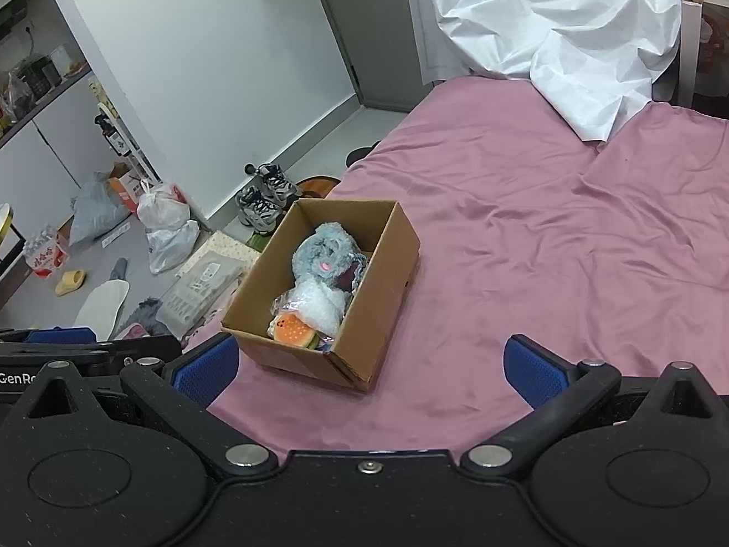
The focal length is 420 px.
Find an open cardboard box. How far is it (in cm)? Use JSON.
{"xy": [375, 310], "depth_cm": 40.5}
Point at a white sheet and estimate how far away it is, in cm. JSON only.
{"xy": [542, 21], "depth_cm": 73.8}
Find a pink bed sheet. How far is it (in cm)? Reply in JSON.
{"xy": [608, 249], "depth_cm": 40.8}
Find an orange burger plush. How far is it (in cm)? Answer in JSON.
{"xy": [292, 330], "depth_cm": 42.7}
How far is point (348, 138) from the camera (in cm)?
168.5
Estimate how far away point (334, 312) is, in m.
0.42
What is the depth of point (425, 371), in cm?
40.2
